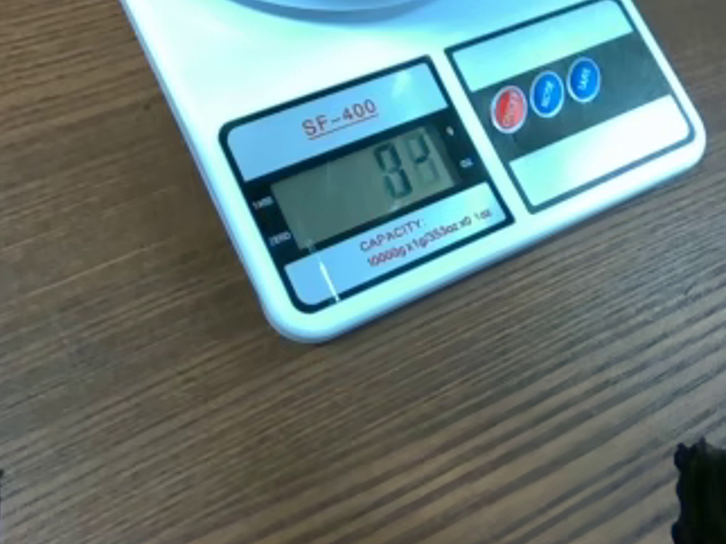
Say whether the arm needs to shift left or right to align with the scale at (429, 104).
Right
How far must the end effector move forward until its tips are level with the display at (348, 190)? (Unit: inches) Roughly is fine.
4 inches
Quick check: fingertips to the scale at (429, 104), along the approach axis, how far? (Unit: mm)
136 millimetres
